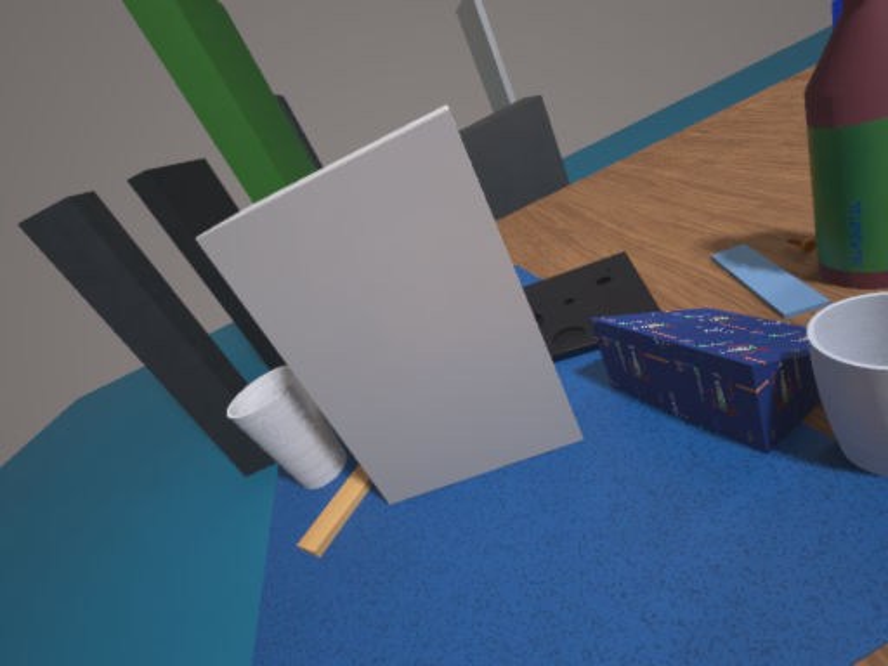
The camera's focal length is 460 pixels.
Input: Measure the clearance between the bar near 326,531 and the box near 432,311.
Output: Approx. 1.3 cm.
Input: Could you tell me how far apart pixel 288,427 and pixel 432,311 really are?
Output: Approx. 18.8 cm.
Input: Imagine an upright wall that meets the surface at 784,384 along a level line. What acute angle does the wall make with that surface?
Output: Approx. 0 deg.
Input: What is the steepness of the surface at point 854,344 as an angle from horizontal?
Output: Approx. 85 deg.
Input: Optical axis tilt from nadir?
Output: Approx. 65 deg.
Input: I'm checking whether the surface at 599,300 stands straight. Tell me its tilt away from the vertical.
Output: Approx. 90 deg.
